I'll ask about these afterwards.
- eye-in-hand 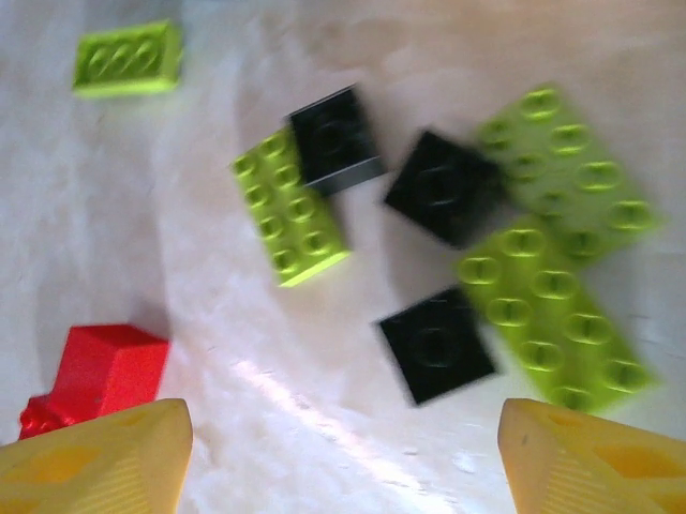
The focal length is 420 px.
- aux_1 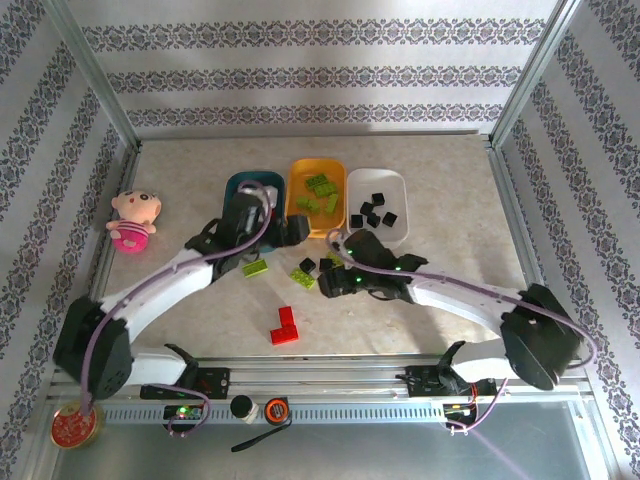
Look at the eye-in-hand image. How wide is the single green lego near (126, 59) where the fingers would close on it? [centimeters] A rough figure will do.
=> 4
